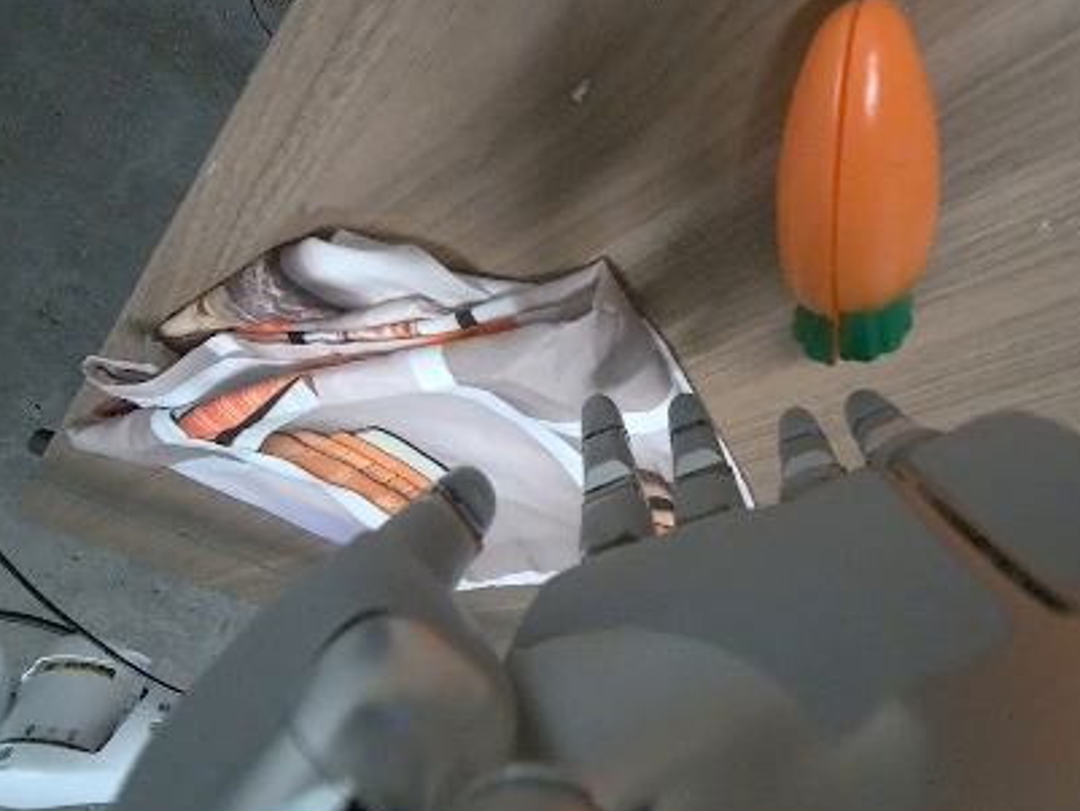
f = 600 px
Quick question, how long is the orange toy carrot? No need to be exact. Use a full sentence.
The overall length of the orange toy carrot works out to 3 in.
2.3 in wide hole, the orange toy carrot pass or not
(yes/no)
yes
How much is the distance from the orange toy carrot located at (860, 171) to the cloth located at (375, 367)? No need to be exact. Use a full sentence.
The real-world distance between the orange toy carrot located at (860, 171) and the cloth located at (375, 367) is approximately 8 in.
The orange toy carrot and the cloth: which of them is farther from the lens? Use a full sentence.
From the camera's viewpoint, the farther of the orange toy carrot and the cloth is the cloth.
